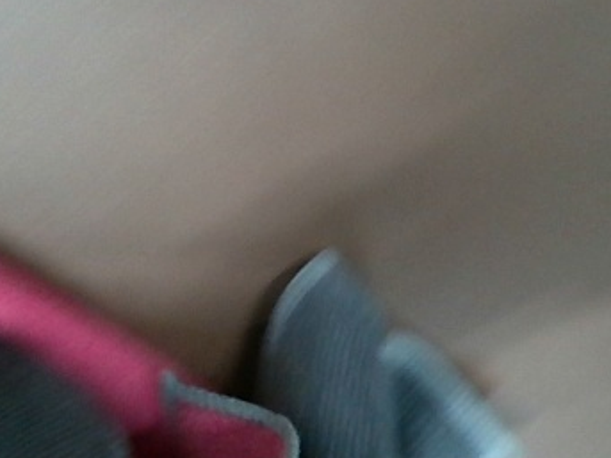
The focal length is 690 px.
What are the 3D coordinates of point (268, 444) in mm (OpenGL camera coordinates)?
(-9, -51, -162)

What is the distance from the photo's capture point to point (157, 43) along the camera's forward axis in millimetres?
157

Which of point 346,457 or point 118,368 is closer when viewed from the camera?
point 346,457

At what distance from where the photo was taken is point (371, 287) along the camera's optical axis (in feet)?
0.62

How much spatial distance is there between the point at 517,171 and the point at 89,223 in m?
0.11

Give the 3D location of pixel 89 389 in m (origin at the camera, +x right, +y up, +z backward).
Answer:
(-0.057, -0.043, -0.183)

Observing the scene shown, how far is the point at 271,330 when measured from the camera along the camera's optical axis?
18.6cm

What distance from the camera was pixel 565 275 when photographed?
0.19 metres

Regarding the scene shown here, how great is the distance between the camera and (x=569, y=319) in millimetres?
198

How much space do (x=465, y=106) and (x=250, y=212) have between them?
60 millimetres

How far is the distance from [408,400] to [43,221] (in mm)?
111

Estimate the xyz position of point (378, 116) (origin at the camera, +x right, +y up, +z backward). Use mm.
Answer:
(18, 27, -167)

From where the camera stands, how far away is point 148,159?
170 millimetres

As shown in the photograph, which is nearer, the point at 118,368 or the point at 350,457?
the point at 350,457

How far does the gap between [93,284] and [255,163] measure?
2.20 inches

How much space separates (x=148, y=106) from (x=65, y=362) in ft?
0.23

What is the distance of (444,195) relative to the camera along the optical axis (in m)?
0.18

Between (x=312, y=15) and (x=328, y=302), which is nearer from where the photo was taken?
(x=312, y=15)

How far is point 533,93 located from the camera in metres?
0.17

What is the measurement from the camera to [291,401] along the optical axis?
0.552ft
